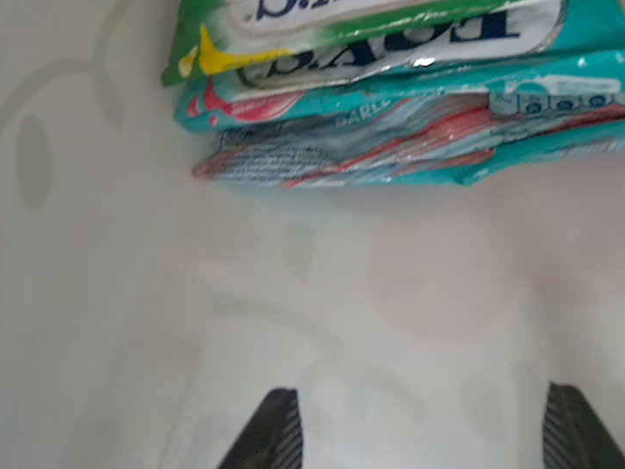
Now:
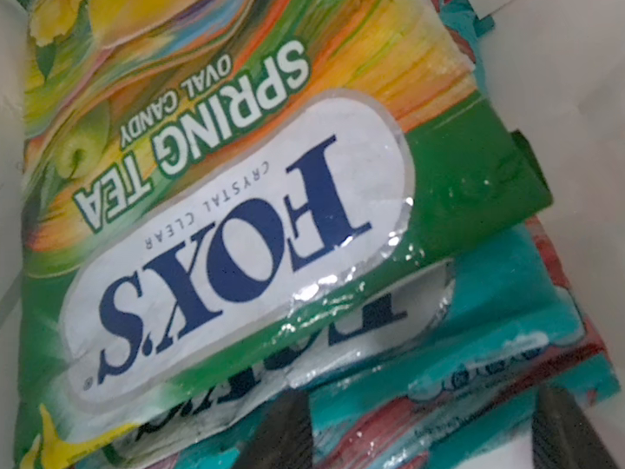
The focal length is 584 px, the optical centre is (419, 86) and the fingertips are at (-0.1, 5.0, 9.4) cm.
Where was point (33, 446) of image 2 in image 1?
[191, 53]
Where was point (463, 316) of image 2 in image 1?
[559, 49]
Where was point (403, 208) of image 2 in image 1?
out of view
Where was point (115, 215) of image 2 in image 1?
out of view
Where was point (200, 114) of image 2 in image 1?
out of view
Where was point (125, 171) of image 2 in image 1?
out of view
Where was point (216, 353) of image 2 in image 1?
[367, 15]
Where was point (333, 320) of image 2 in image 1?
[462, 20]
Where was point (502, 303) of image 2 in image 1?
[584, 46]
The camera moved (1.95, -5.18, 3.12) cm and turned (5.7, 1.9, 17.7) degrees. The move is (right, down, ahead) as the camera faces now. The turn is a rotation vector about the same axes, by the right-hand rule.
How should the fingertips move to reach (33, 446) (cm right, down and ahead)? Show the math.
In image 1: (191, 53)
Lens distortion: small, but non-square pixels can throw off triangulation
Depth by eye ≈ 14.1 cm
Right of the camera ≈ -9.3 cm
Down from the camera ≈ 8.1 cm
Offset = (right, down, depth) − fingertips = (-9.3, 8.1, 14.1) − (-0.1, 5.0, 9.4) = (-9.2, 3.1, 4.7) cm
Is that point where the fingertips would close? no
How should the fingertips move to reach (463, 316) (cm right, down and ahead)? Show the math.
In image 1: (559, 49)
Lens distortion: small
Without the rotation = (559, 49) rotated by (-5.7, -1.9, -17.7) degrees = (530, 69)
Shift in y = 69 − 316 = -247 px
Pixels from centre = 69 − 86 = -17 px
Depth = (focal length × move down − pixels from centre × move ahead) ÷ shift = (584 × (-5.18) − (-17) × 3.12) ÷ (-247) = (-3025.12 − (-53.04)) ÷ (-247) = -2972.08 ÷ (-247) = 12.0 cm
Right of the camera ≈ 0.9 cm
Down from the camera ≈ 4.4 cm
Offset = (right, down, depth) − fingertips = (0.9, 4.4, 12.0) − (-0.1, 5.0, 9.4) = (1.0, -0.6, 2.6) cm
Is that point where the fingertips would close? no
